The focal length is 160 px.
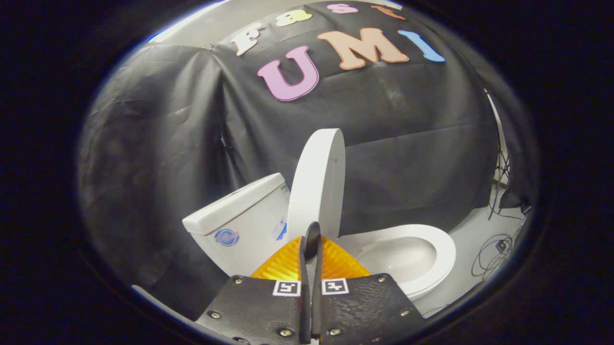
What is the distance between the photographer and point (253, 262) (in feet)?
0.922

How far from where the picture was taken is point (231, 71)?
0.672 metres

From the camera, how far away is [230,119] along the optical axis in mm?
705

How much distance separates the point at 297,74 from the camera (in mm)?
602

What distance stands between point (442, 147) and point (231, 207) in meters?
0.776

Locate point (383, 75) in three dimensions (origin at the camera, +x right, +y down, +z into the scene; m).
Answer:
(0.309, -0.502, 0.473)

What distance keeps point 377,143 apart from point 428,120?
265mm

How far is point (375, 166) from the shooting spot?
2.082ft

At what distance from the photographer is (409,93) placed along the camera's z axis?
46.5 cm

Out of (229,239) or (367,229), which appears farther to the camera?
(367,229)

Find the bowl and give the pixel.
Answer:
(398, 254)

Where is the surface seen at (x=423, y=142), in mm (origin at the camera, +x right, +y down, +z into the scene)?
(469, -172, 518)

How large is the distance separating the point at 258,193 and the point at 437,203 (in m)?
0.757

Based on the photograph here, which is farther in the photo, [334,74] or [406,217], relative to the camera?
[406,217]

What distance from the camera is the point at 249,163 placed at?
2.423ft

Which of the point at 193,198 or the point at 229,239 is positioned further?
the point at 193,198

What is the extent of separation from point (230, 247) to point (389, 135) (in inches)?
26.64

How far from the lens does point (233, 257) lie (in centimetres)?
24.8

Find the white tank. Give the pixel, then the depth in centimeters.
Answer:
(244, 220), 30.3 centimeters
